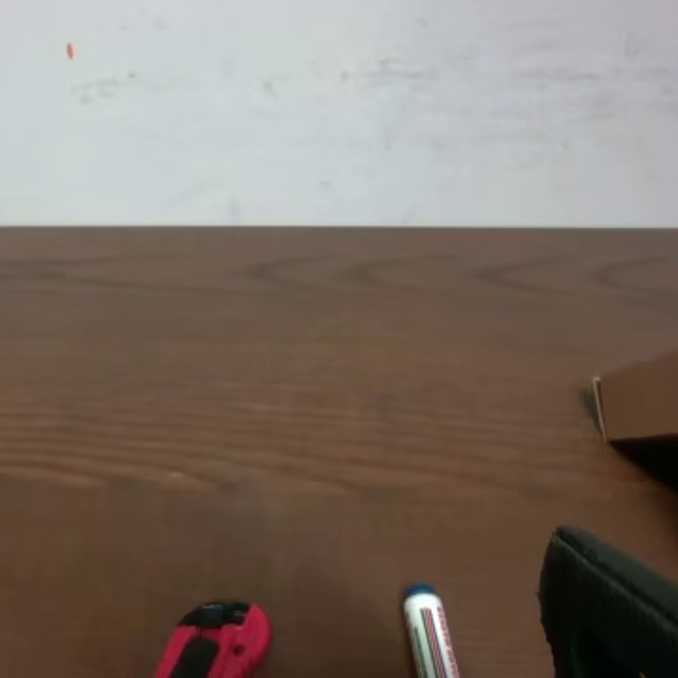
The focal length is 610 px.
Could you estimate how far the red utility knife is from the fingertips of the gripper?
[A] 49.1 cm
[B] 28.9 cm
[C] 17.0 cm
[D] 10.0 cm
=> [C]
